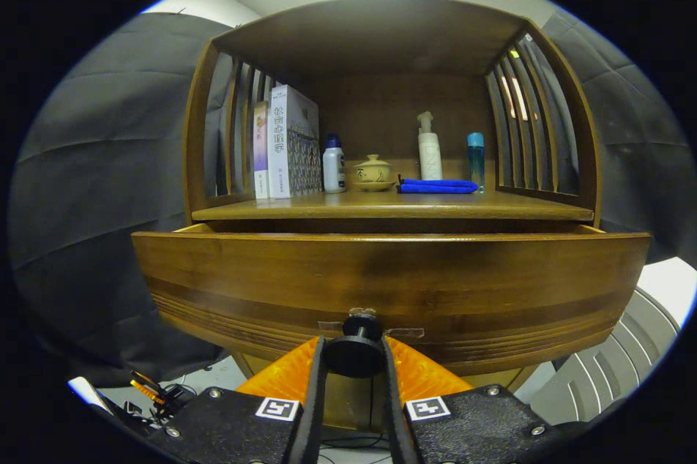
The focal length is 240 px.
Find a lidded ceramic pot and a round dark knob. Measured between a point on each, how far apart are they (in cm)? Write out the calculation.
Lidded ceramic pot: pixel (372, 173), depth ≈ 44.7 cm
Round dark knob: pixel (355, 350), depth ≈ 12.2 cm
Difference in the image plane ≈ 22.1 cm
Depth difference = 44.7 - 12.2 = 32.5 cm
Total distance = √(difference in the image plane² + depth difference²) = √(22.1² + 32.5²) = 39.3 cm
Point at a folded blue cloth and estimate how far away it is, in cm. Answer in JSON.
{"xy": [436, 186], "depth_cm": 38.7}
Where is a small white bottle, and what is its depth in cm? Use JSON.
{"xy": [333, 165], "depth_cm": 45.1}
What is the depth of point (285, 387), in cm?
8.1
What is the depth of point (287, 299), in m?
0.174
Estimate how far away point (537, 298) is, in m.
0.136
